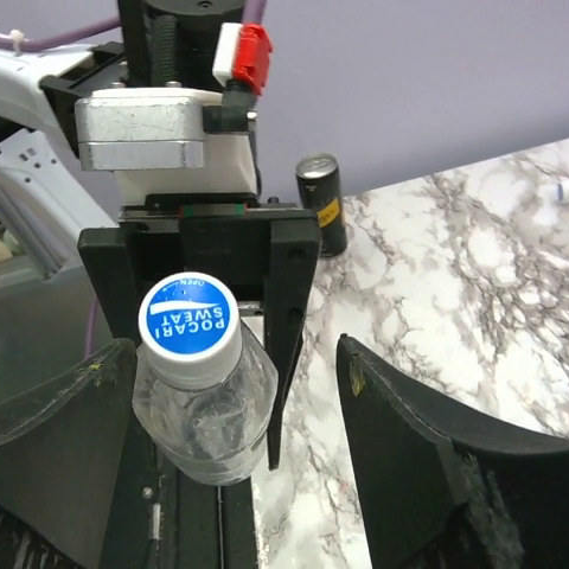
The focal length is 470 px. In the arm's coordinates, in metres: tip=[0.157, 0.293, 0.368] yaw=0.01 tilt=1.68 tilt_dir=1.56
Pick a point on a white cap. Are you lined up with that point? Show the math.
White cap: at (191, 334)
Where the gripper would land if lowered vertically: (234, 348)
Gap right in the picture ≈ -0.008 m
Gap up in the picture ≈ -0.008 m (measured in the arm's xy plane; from this camera angle, the point appears above the landing spot)
Picture right, in the arm's axes = (cos(yaw), sin(yaw)) = (cos(0.01), sin(0.01)) = (1.000, 0.010)
Picture up, in the arm's axes = (-sin(yaw), cos(yaw)) = (-0.010, 1.000)
Move = gap right × picture right + gap up × picture up = -0.008 × (1.000, 0.010) + (-0.008) × (-0.010, 1.000) = (-0.008, -0.008) m
Target = tip + move = (0.157, 0.293) + (-0.008, -0.008) = (0.149, 0.285) m
Distance to move = √((-0.008)² + (-0.008)²) = 0.011 m
Lined up (within 0.02 m)? 0.011 < 0.02, so yes
